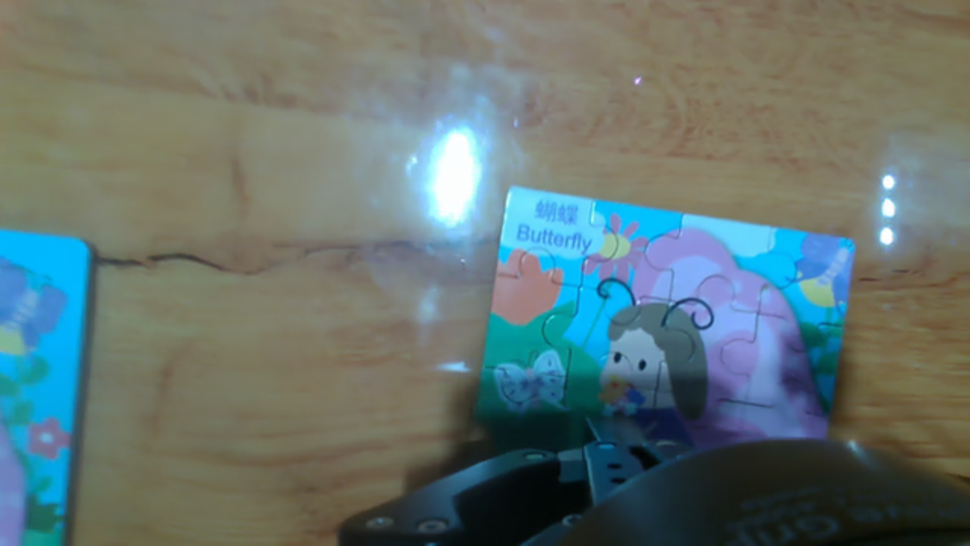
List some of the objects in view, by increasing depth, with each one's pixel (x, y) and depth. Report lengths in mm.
blue puzzle board: [44, 281]; 221 mm
blue puzzle board: [699, 331]; 228 mm

